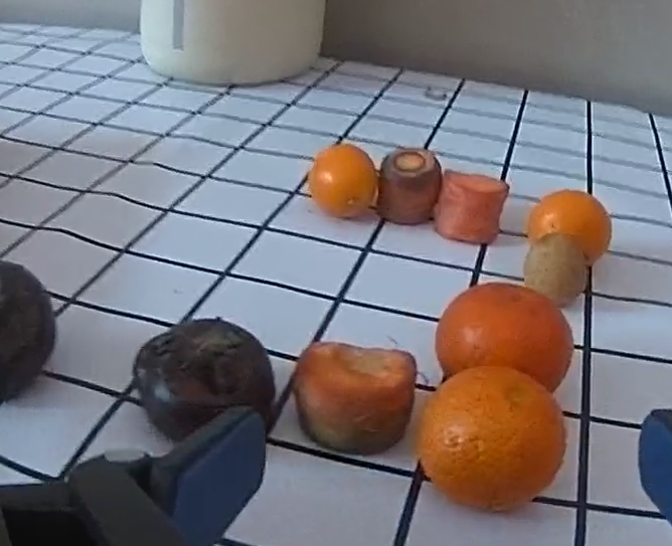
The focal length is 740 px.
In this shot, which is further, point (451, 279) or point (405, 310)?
point (451, 279)

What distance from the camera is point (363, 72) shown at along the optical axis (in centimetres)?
54.4

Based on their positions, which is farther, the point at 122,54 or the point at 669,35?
the point at 122,54

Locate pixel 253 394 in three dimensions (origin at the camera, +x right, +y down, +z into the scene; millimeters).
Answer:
(-24, 34, 212)

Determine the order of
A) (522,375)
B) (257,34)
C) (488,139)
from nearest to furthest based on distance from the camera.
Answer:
(522,375)
(488,139)
(257,34)

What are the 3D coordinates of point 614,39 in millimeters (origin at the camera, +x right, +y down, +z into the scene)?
(207, -177, 521)

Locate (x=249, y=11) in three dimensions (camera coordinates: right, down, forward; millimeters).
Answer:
(-60, -169, 471)

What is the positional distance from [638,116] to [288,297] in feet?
1.15

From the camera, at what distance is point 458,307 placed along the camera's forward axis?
0.762ft

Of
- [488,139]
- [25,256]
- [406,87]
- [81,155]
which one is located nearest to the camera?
[25,256]

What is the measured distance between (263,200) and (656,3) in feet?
1.14

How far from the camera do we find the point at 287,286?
0.29m

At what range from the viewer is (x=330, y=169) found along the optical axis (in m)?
0.33

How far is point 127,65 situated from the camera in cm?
53.4

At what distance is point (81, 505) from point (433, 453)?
125 mm

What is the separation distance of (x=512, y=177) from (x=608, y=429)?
198 millimetres

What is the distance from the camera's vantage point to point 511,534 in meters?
0.19

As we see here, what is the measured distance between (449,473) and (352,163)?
17.6 centimetres

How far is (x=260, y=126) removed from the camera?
1.452 feet

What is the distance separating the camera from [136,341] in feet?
0.85

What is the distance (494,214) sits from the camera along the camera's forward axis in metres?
0.33

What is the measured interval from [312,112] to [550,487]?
0.32 metres

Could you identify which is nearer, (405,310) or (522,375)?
(522,375)
